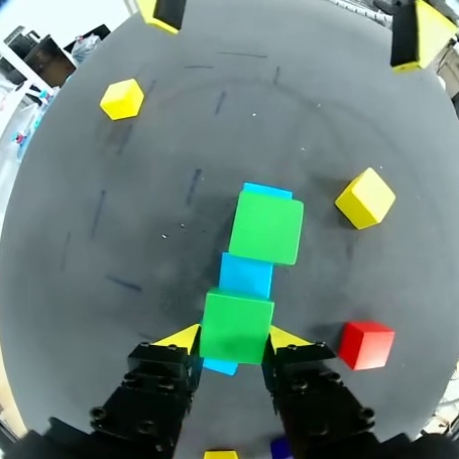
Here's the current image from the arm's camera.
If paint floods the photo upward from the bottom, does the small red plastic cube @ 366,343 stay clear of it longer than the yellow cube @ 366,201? No.
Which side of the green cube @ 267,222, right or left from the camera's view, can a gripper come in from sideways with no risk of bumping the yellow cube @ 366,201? Left.
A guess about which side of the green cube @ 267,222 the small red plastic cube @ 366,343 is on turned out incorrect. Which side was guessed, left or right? Left.
